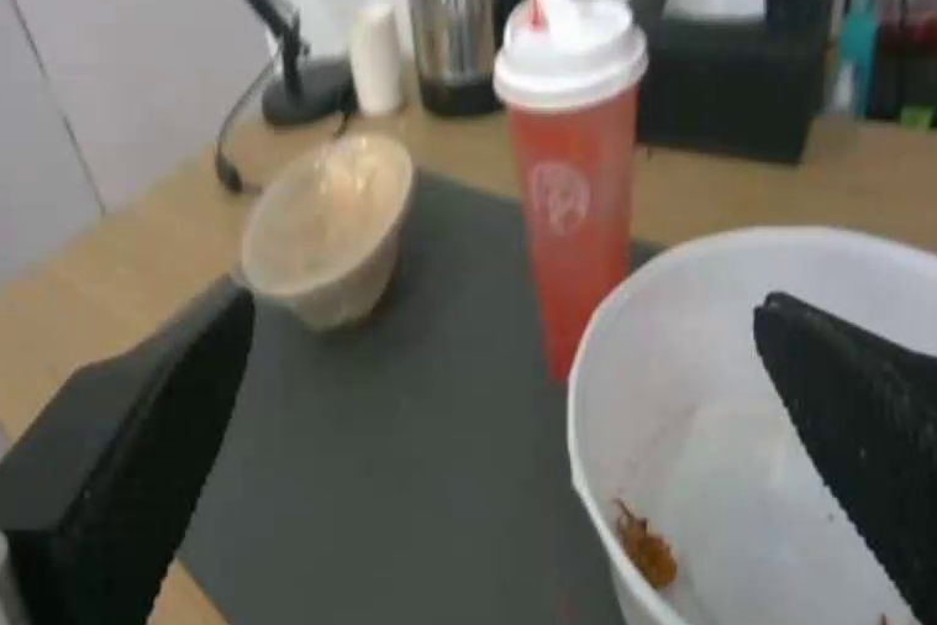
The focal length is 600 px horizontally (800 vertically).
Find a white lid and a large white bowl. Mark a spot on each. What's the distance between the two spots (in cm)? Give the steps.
White lid: pixel (545, 73), depth ≈ 37.4 cm
Large white bowl: pixel (680, 431), depth ≈ 42.3 cm
Gap across the image ≈ 20.4 cm
Depth gap = 42.3 - 37.4 = 4.9 cm
Straight-line distance = √(gap across the image² + depth gap²) = √(20.4² + 4.9²) = 21.0 cm
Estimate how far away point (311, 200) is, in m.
0.626
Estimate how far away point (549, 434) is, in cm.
43.8
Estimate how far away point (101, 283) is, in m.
0.679
